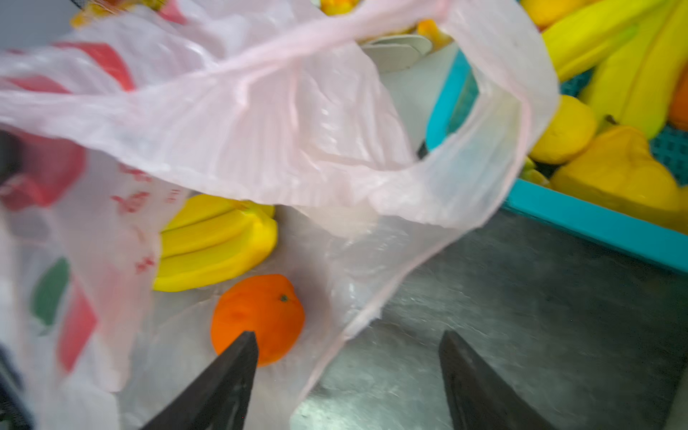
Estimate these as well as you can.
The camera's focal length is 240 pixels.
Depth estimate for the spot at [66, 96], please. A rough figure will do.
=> Depth: 0.09 metres.
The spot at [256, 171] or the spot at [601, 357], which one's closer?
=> It's the spot at [256, 171].
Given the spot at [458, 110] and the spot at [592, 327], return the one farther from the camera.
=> I'd go with the spot at [592, 327].
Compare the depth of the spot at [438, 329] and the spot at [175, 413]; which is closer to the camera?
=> Should be the spot at [175, 413].
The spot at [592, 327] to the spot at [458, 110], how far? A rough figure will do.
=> About 0.20 metres, straight-line.
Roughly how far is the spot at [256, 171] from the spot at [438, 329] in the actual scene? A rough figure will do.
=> Roughly 0.21 metres.
